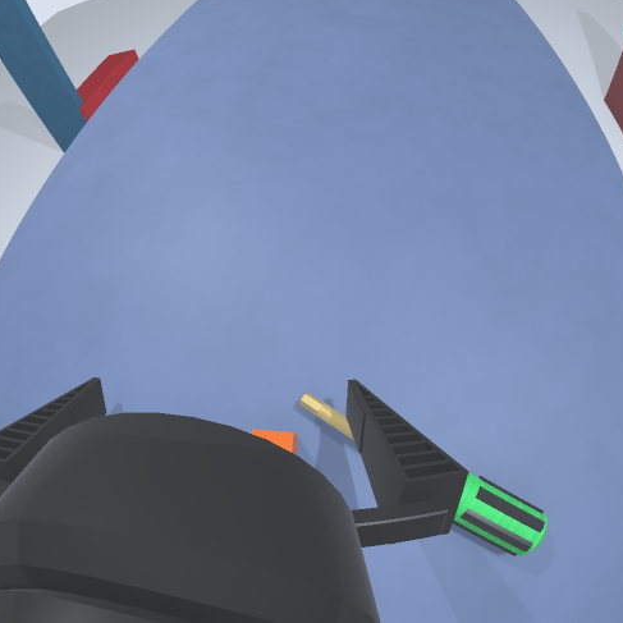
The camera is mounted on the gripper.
Align with the spot at [401, 35]: left or right? Format: JSON
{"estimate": "right"}

How much further along its pointing direction must the tool tip go to reach the level of the spot at [401, 35]? (in cm) Format: JSON
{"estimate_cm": 24.2}

Is the screwdriver less than 23 cm away from the gripper tips or not? Format: JSON
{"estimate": true}

Homework: in the wrist camera image, how far above or below the gripper axis is the spot at [482, 407]? (in cm) Format: JSON Positive means down.
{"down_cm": 1.4}

Fingertips to the spot at [28, 339]: how far? (in cm) Format: JSON
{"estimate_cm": 16.8}

How far should the fingers shift up or down, in the wrist frame, to be in line with the spot at [401, 35]? (in cm) Format: JSON Positive means down.
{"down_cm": -27.7}

left/right distance from the fingertips to the spot at [482, 407]
(in cm) Format: JSON Positive means right.
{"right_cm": 12.4}

What distance along the pointing axis separates the jaws from the spot at [482, 407]? (in cm) Format: JSON
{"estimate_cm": 0.6}

